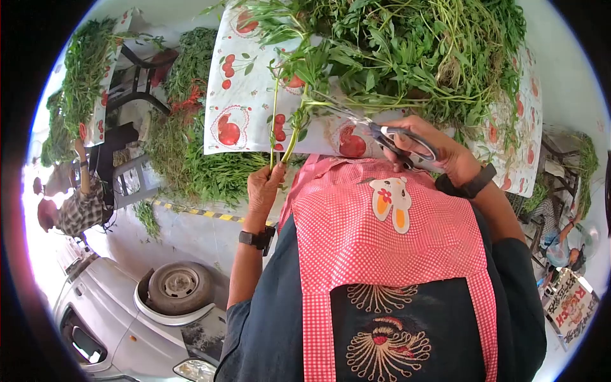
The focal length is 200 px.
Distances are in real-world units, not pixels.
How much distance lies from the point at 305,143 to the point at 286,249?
0.287 m

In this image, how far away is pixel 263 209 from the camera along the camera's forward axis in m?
0.382

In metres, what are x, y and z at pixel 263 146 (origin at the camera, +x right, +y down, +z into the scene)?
(-0.140, -0.114, 0.435)

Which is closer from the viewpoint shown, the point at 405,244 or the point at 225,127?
the point at 405,244

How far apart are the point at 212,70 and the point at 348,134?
38.6 centimetres

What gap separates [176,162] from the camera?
105.7 cm

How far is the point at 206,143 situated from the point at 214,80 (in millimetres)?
168

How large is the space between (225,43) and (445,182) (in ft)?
1.912

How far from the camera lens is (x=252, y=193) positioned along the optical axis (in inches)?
14.83

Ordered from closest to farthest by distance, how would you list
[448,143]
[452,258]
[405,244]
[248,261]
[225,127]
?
[452,258] < [405,244] < [448,143] < [248,261] < [225,127]

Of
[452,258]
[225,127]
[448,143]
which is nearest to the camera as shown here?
[452,258]

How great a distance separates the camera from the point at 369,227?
0.581ft

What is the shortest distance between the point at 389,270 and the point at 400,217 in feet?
0.230

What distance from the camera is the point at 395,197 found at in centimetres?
22.1

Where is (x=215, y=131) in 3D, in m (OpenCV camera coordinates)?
(-0.269, -0.156, 0.416)

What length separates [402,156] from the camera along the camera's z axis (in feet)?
0.967

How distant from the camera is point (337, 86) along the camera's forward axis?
38.5 centimetres

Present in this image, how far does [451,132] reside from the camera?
0.421 metres

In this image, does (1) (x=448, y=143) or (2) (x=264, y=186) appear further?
(2) (x=264, y=186)

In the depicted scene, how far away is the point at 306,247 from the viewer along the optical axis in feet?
0.617

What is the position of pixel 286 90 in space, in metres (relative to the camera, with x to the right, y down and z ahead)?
(-0.082, -0.232, 0.389)

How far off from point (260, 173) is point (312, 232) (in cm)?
23.1

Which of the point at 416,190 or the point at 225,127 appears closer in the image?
the point at 416,190
